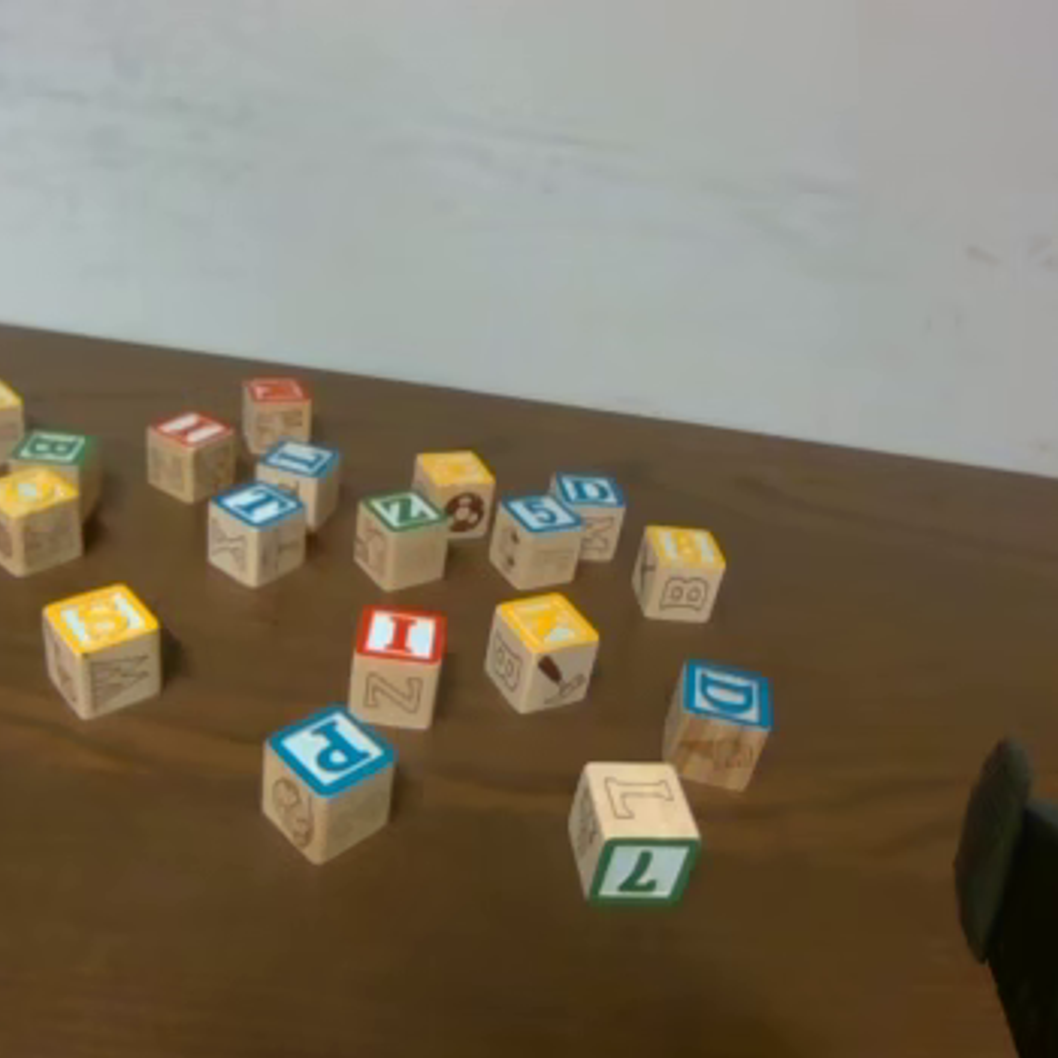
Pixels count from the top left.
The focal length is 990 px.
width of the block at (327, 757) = 4 cm
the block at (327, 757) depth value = 29 cm
